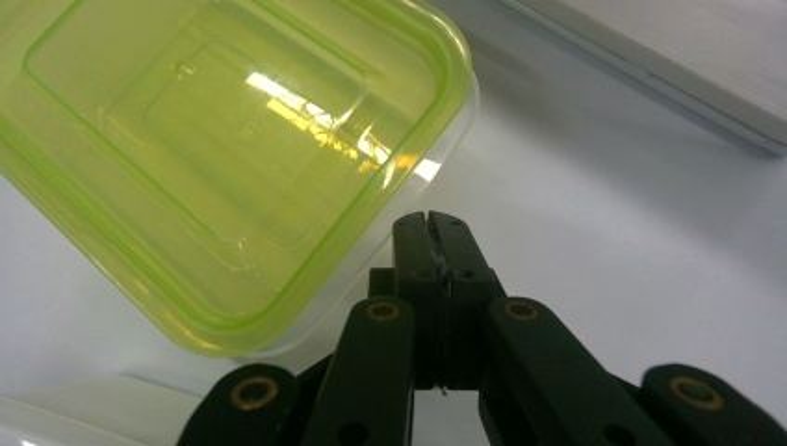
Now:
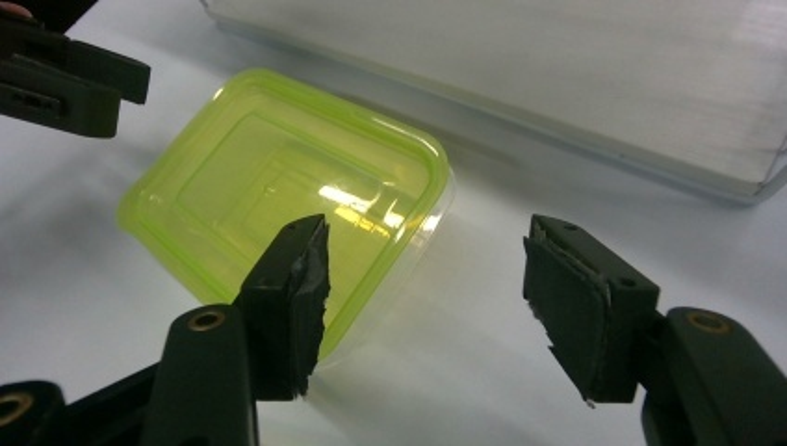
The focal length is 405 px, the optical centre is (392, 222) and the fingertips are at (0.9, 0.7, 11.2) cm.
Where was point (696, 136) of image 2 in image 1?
[749, 62]
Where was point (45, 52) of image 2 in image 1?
out of view
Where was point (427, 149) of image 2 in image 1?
[445, 40]
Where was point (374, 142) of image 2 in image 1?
[355, 16]
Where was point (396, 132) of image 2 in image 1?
[398, 6]
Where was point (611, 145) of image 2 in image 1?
[643, 59]
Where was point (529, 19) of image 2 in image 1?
out of view
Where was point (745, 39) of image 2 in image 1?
out of view
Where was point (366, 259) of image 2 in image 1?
[337, 194]
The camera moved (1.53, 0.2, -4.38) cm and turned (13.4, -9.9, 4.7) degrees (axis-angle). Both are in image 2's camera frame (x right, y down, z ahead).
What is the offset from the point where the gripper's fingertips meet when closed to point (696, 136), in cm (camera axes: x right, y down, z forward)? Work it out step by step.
Match in image 1: (749, 62)
Lens distortion: small
With the camera's turn undone = (749, 62) rotated by (-13.4, 9.9, -4.7) degrees = (846, 111)
Shift in x = 846 - 696 = 150 px
Pixels from centre = 846 - 392 = 454 px
Depth = (focal length * move right - pixels from centre * move ahead) / shift = (405 * 1.53 - 454 * (-4.38)) / 150 = (619.65 - (-1988.52)) / 150 = 2608.17 / 150 = 17.4 cm
Right of the camera = (x - centre x) * depth / focal length = (696 - 392) * 17.4 / 405 = 13.1 cm
Down from the camera = (y - centre y) * depth / focal length = (136 - 222) * 17.4 / 405 = -3.7 cm
Offset = (right, down, depth) - fingertips = (13.1, -3.7, 17.4) - (0.9, 0.7, 11.2) = (12.2, -4.4, 6.2) cm
Between the fingers? no
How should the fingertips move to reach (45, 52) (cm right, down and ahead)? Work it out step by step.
Match in image 1: out of view, so can't triangulate
Depth by eye: about 21.2 cm
Right of the camera: about -18.4 cm
Down from the camera: about -9.0 cm
Offset = (right, down, depth) - fingertips = (-18.4, -9.0, 21.2) - (0.9, 0.7, 11.2) = (-19.3, -9.7, 10.0) cm
Between the fingers? no
